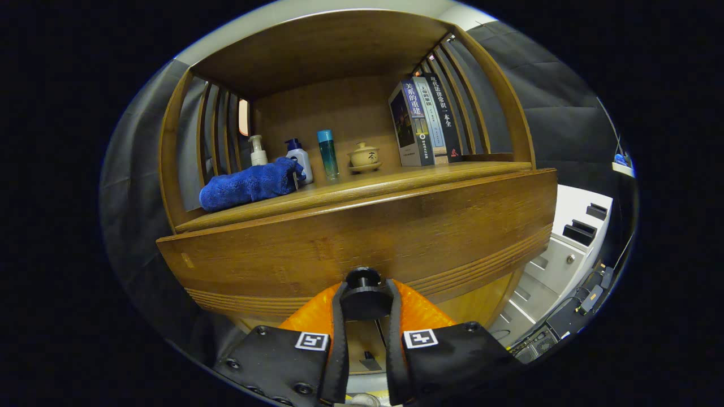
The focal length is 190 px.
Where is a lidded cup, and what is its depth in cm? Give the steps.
Pixel: (363, 155)
Edge pixels: (349, 159), (378, 155)
Span in the image = √((378 − 349)² + (159 − 155)²) = 29 px
True span ≈ 7.1 cm
Depth = focal length × true span ÷ span in the image = 190 × 7.1 ÷ 29 = 46.5 cm
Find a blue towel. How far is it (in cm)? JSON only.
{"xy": [249, 183], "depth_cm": 22.7}
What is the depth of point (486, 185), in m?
0.149
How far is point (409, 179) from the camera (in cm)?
17.1
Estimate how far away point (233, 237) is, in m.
0.134
